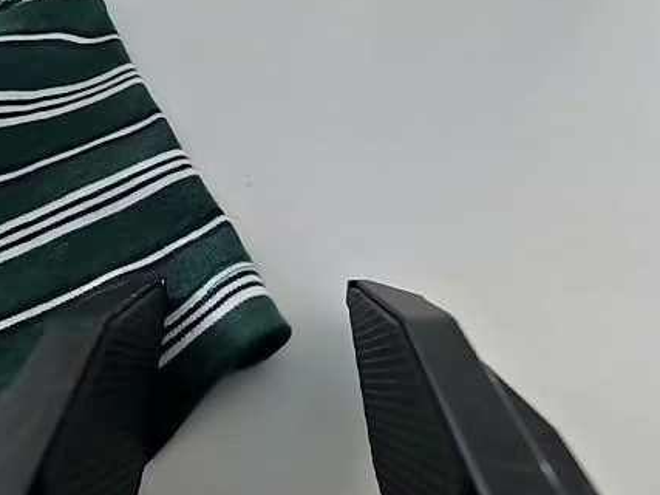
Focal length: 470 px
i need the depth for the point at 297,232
4.5 inches.
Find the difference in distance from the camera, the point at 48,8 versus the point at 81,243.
1.1 inches.
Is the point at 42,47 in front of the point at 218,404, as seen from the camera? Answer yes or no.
No.
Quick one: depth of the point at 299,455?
3.5 inches.
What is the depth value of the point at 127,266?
4.0 inches.
